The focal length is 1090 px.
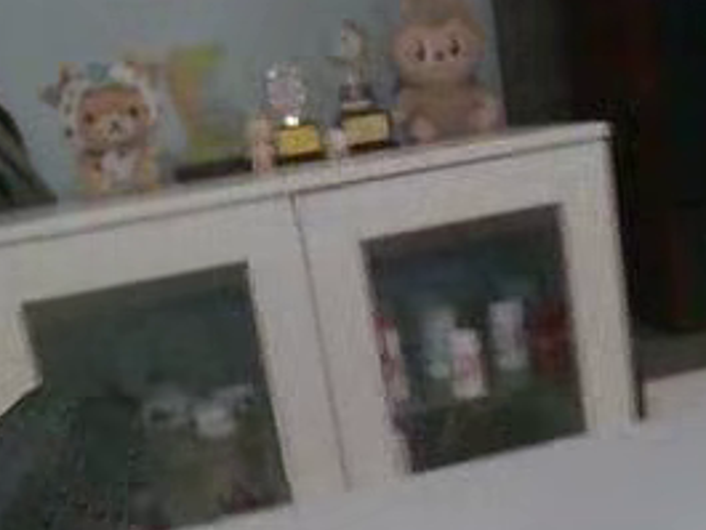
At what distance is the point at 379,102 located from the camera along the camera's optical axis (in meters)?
1.402

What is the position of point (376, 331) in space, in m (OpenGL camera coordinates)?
(0.025, -0.071, -1.156)

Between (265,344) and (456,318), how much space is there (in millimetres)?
215

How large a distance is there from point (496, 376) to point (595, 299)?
13.7 centimetres

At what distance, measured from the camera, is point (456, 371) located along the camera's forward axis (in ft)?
3.924

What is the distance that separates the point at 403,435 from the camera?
118.2 centimetres

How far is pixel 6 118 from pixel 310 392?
501mm

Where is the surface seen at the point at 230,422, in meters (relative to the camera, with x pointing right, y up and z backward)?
(-0.129, -0.166, -1.150)

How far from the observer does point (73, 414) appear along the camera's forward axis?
0.279 ft

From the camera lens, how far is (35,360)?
3.530 ft

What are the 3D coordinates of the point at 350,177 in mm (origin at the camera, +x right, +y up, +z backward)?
(-3, 88, -1123)

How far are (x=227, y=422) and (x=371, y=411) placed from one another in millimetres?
152

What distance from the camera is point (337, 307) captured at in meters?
1.132

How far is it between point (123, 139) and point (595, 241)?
540mm

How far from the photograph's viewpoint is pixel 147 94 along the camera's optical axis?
4.173 ft

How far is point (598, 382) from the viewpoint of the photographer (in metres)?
1.199

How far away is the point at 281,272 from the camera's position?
1117 millimetres
